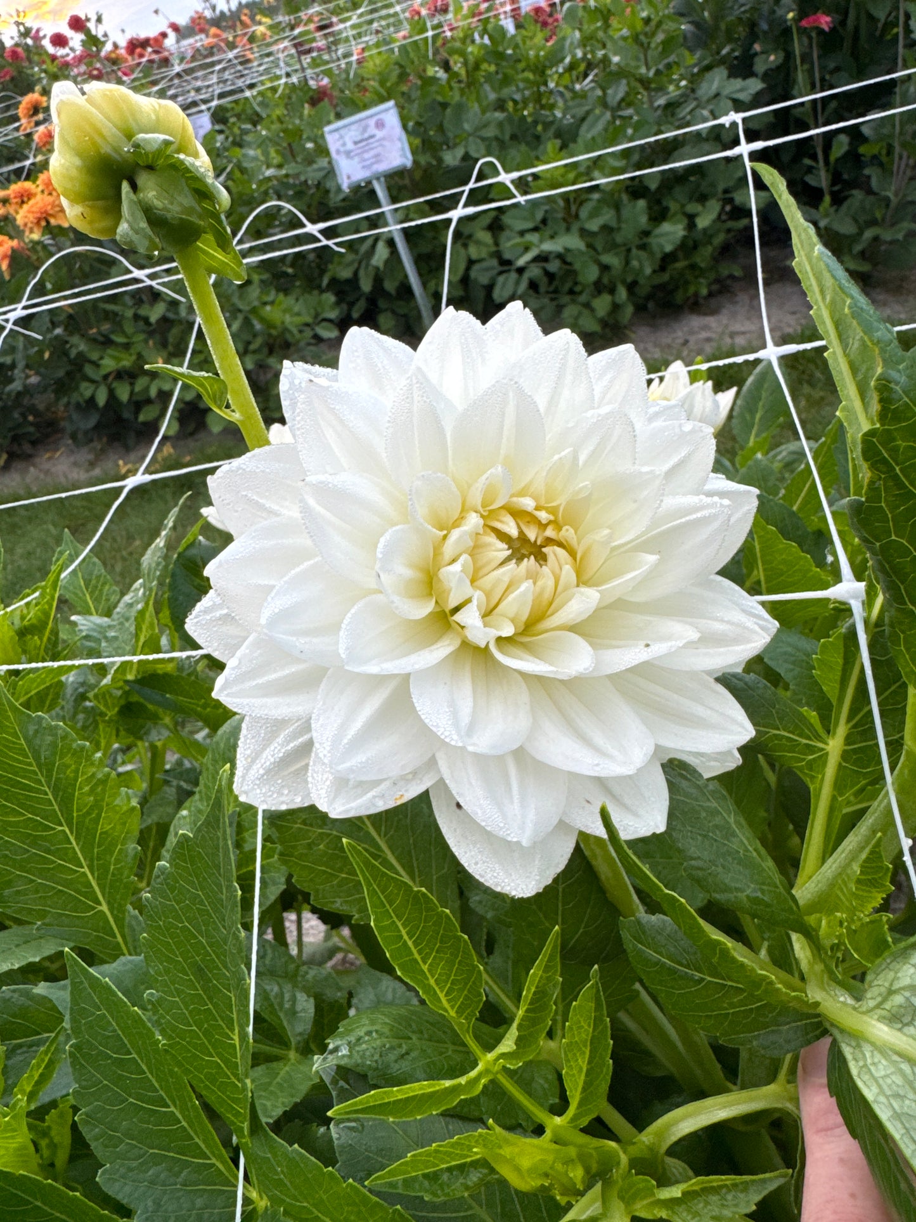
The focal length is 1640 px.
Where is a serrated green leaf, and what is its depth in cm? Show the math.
Position in the image: (201, 961)
Edge pixels: (224, 773), (238, 1133)
Span in the image = √((238 - 224)² + (1133 - 773)²) = 360 px
Actual span ≈ 10.0 cm
Distance from the camera = focal length × actual span / span in the image = 1640 × 10.0 / 360 = 45.6 cm
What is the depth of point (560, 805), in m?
0.44
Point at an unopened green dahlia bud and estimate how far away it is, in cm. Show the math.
Position in the image: (121, 163)
Edge pixels: (54, 85), (196, 240)
Span in the image = √((196 - 54)² + (240 - 85)²) = 210 px
Actual span ≈ 6.4 cm
Distance from the camera = focal length × actual span / span in the image = 1640 × 6.4 / 210 = 50.0 cm
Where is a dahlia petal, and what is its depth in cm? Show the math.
Position in the image: (501, 852)
Edge pixels: (436, 819), (557, 874)
Span in the image = √((557 - 436)² + (874 - 819)²) = 133 px
Actual span ≈ 3.6 cm
Distance from the camera = focal length × actual span / span in the image = 1640 × 3.6 / 133 = 44.4 cm
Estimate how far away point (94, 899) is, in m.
0.54
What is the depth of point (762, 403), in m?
0.78
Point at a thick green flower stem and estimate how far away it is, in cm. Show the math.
Position in the image: (221, 349)
Edge pixels: (187, 248), (258, 446)
Span in the image = √((258 - 187)² + (446 - 248)²) = 210 px
Actual span ≈ 6.6 cm
Distance from the camera = focal length × actual span / span in the image = 1640 × 6.6 / 210 = 51.5 cm
